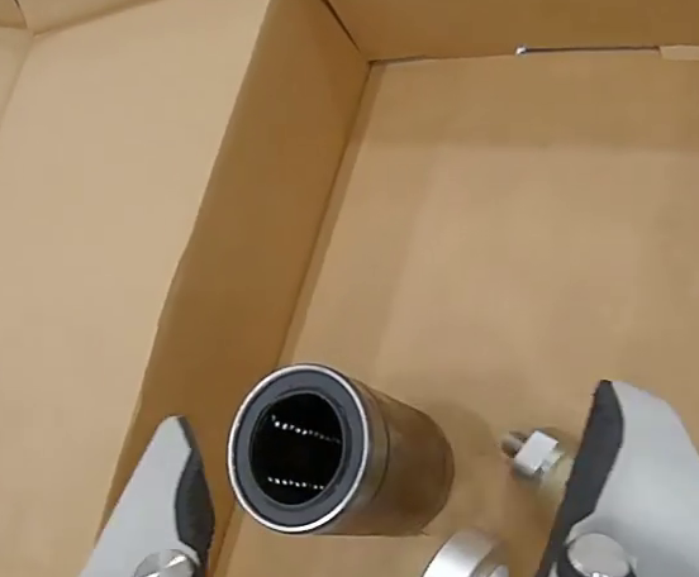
(1) farther from camera: point x=686, y=390 or point x=143, y=382?
Solution: Point x=143, y=382.
(2) Report the depth value at the small bolt at x=538, y=447. Roughly is fine.
Solution: 0.20 m.
(3) I want to know how far point x=239, y=362 is from the camera. Roughly is fine.
Solution: 0.27 m.
(4) Which would the camera see as farther away: point x=265, y=228 or point x=451, y=389?
Solution: Point x=265, y=228.
(5) For this image, is point x=678, y=56 less than 0.48 m away from the camera? Reply YES or NO.
Solution: YES.
